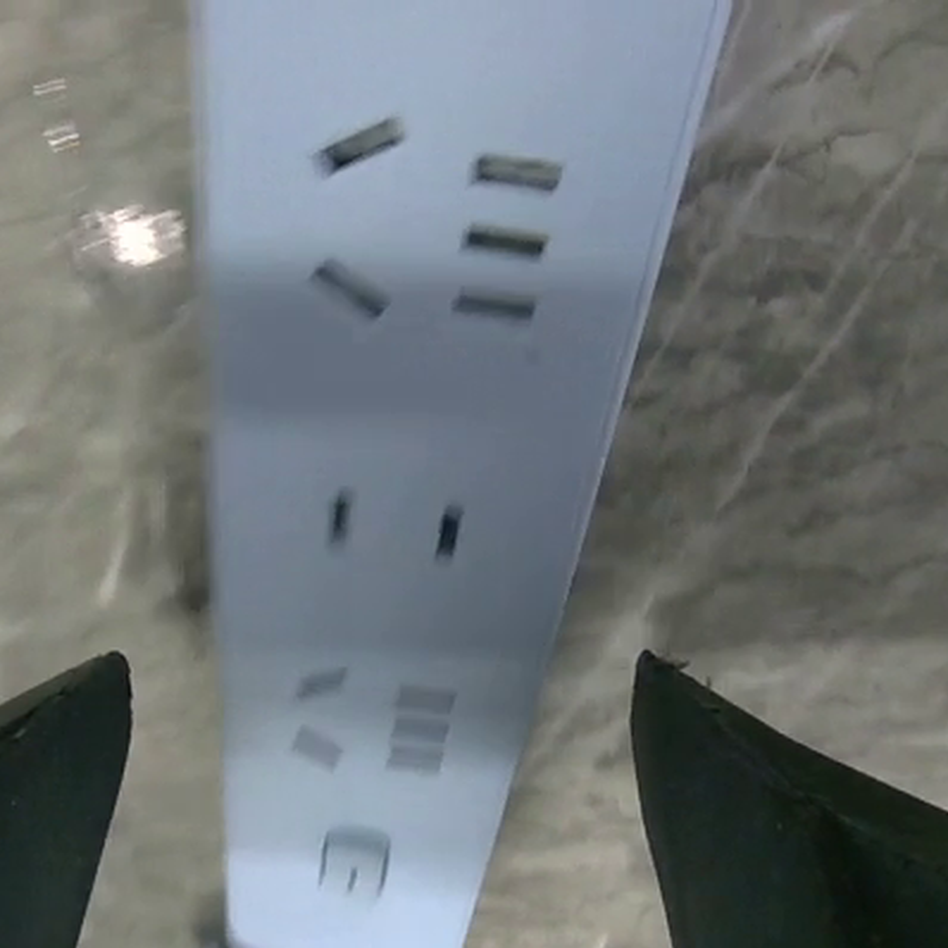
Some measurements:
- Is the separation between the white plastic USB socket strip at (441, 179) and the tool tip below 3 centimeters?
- No
